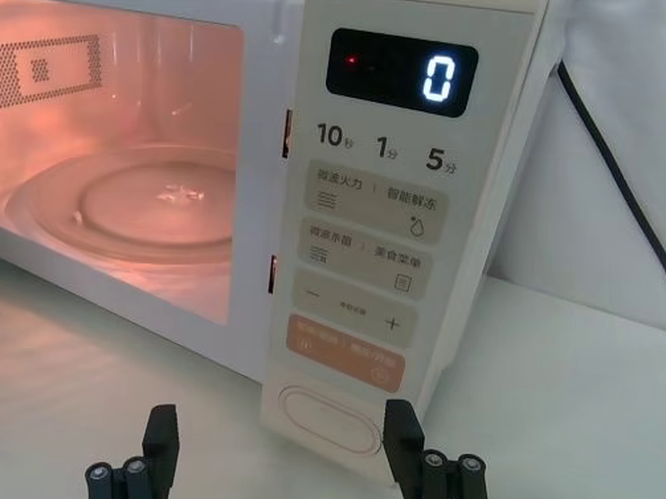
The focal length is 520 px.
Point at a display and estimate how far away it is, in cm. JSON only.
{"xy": [423, 76], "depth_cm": 18.3}
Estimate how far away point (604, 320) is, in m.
0.46
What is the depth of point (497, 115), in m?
0.18
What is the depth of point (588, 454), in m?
0.32
